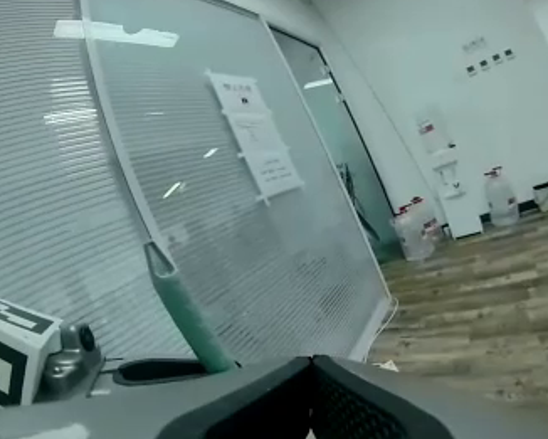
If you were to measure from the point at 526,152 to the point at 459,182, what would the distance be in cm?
74.3

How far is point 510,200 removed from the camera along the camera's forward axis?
1.71 metres

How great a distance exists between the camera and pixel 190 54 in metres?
1.12

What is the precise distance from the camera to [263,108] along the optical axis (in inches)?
53.24

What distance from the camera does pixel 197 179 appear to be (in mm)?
982

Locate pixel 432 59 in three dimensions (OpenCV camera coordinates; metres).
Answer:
(1.481, -1.589, 1.951)

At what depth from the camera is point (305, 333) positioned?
1110mm

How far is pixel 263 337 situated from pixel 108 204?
2.393 feet

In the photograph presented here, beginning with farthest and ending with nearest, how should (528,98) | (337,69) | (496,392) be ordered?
(337,69)
(528,98)
(496,392)

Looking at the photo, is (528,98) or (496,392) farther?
(528,98)

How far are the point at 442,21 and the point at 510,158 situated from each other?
1.49m

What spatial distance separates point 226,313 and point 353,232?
107.8 cm

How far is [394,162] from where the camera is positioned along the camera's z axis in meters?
2.42

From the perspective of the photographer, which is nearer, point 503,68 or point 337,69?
point 503,68

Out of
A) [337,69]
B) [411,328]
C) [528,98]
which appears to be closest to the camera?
[411,328]

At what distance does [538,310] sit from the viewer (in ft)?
2.64

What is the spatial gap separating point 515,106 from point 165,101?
2.72 meters

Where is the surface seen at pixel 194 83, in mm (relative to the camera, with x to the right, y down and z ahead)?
(-376, -619, 1090)

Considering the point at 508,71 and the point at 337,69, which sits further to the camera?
the point at 337,69

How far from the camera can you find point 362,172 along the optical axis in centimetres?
242.5

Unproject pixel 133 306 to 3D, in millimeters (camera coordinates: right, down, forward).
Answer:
(-424, 253, 701)

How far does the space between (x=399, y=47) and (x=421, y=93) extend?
53.0 centimetres

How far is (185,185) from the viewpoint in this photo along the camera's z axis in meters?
0.94
